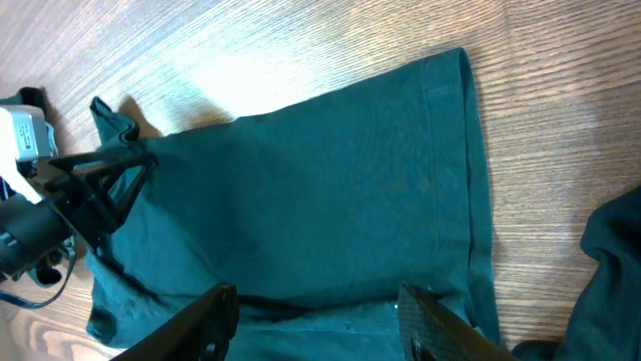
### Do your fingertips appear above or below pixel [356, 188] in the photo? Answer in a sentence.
The fingertips appear below pixel [356, 188] in the photo.

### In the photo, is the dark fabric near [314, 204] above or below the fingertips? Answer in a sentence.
In the photo, the dark fabric near [314, 204] is above the fingertips.

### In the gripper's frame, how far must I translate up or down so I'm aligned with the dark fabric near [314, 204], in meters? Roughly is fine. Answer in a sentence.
The up/down offset of the dark fabric near [314, 204] from the tool axis, in the gripper's own frame, is 0.06 m down.

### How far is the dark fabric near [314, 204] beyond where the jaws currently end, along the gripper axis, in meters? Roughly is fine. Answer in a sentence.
The axial distance from the jaws to the dark fabric near [314, 204] is 0.17 m.

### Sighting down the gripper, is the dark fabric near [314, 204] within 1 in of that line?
Nope

